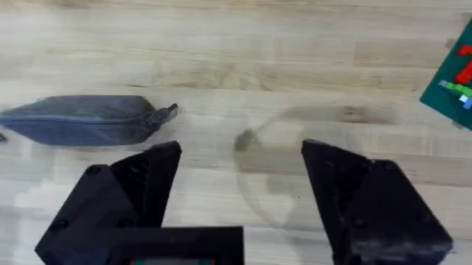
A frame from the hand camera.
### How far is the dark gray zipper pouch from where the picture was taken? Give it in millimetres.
375 mm

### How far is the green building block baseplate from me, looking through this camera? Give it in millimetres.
416 mm

